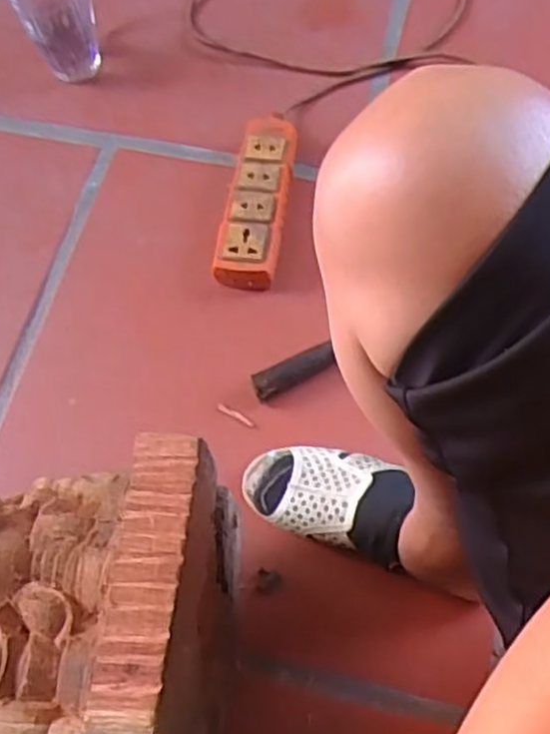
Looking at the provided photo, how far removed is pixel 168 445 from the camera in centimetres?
47.3

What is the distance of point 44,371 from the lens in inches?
29.88

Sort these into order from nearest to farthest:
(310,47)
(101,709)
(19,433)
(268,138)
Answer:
(101,709) → (19,433) → (268,138) → (310,47)

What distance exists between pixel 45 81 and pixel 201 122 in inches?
7.58

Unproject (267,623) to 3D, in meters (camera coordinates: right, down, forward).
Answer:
(-0.007, 0.222, 0.618)

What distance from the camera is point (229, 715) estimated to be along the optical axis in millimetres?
590

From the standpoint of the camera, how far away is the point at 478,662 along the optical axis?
1.939ft

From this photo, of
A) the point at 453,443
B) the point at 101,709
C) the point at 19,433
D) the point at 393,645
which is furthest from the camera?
the point at 19,433

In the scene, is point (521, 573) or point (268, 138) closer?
point (521, 573)

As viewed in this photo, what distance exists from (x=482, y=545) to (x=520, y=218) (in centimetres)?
18.4

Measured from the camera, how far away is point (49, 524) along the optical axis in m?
0.478

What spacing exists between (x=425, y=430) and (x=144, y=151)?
68.3 centimetres

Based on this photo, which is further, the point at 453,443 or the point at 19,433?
the point at 19,433

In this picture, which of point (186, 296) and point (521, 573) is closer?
point (521, 573)

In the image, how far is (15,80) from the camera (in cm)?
95.0

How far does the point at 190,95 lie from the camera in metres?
0.966

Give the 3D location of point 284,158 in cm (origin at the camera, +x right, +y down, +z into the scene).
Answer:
(1.2, -22.6, 82.4)

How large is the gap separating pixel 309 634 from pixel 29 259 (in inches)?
19.78

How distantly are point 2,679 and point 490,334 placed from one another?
0.349 metres

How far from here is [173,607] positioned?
1.397 ft

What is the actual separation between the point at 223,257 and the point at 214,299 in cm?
4.7

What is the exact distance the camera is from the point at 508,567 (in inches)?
14.22

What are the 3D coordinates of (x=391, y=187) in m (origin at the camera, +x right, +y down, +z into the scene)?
(0.042, -0.063, 0.264)
